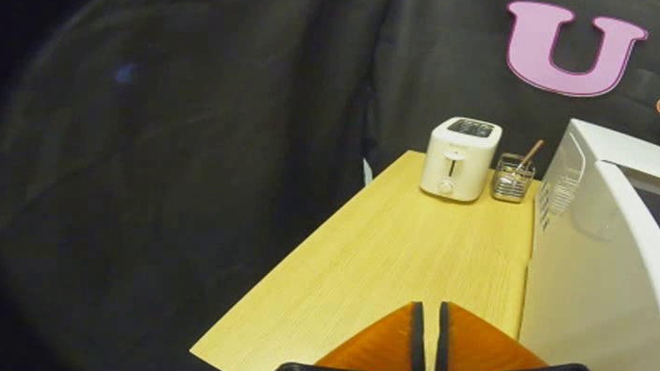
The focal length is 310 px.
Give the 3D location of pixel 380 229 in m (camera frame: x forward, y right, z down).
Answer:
(0.489, 0.082, 0.082)

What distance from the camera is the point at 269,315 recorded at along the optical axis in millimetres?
337

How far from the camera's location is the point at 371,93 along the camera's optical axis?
0.76m

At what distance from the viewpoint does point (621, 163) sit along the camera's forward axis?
0.22 metres

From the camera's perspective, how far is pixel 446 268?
0.40 m

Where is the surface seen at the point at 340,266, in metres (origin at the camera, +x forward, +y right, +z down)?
(0.415, 0.011, 0.128)

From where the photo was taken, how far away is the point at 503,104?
2.012ft

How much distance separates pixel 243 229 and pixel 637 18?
1005 millimetres

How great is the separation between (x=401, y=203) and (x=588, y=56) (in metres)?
0.57

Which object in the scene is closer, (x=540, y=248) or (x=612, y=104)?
(x=540, y=248)

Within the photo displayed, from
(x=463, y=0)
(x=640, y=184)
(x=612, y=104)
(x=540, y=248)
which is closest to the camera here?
(x=640, y=184)

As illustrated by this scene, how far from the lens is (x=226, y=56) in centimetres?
44.2

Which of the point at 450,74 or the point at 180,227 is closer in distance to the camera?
the point at 180,227

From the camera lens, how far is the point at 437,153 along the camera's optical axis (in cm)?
52.9

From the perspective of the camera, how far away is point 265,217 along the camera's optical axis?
0.65 m

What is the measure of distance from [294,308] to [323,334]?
5.4 centimetres

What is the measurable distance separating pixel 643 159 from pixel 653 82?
0.36 metres
